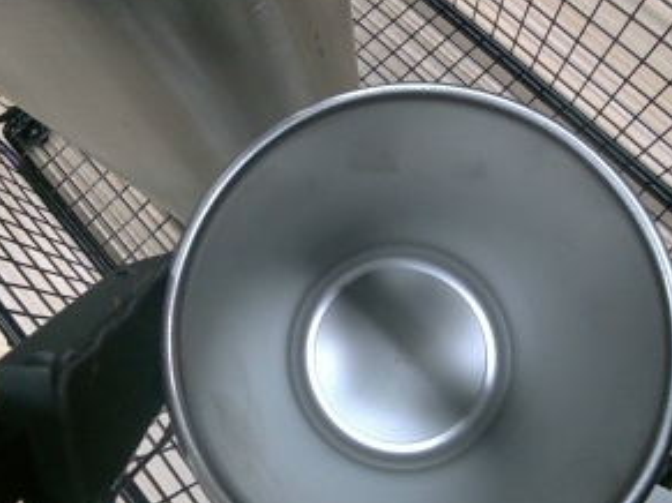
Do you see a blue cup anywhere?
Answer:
no
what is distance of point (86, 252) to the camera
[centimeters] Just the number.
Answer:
23.3
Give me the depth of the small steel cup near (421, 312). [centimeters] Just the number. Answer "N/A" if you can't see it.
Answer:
11.8
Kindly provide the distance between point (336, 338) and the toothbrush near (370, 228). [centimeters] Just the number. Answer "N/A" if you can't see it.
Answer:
N/A
